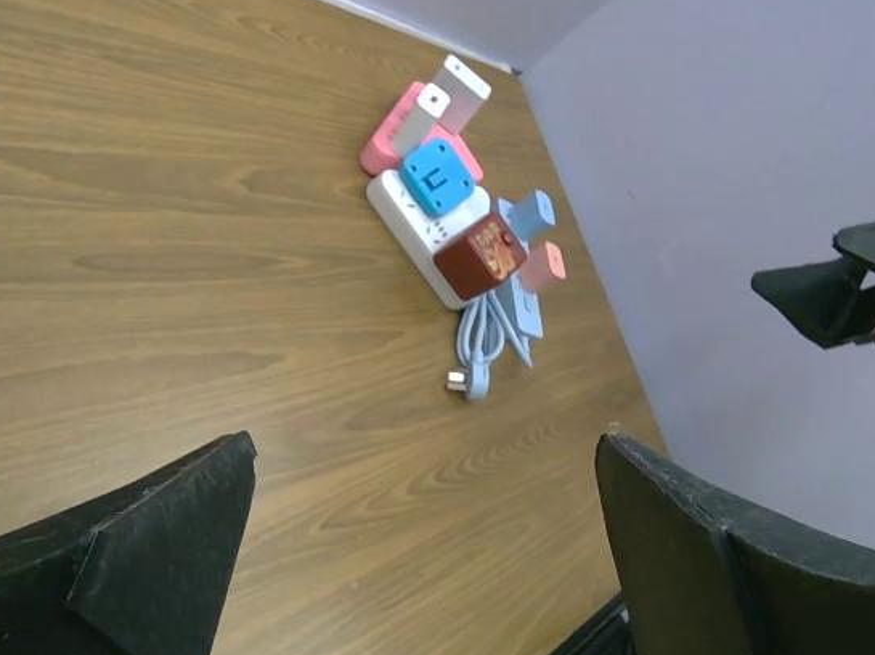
Considering only the image's vertical axis, to reach the brown adapter at (485, 254), which way does the white socket block at (468, 92) need to move?
Answer: down
Quick check: is the brown adapter at (485, 254) more than 4 centimetres wide? True or false?
Answer: True
Tell me the move, in the camera's own directions (left/right, up/down, forward/back), that brings the brown adapter at (485, 254) to where the pink adapter at (378, 156) is. [cm] Positive means right and down and forward.
Answer: -10.0, -10.1, 3.8
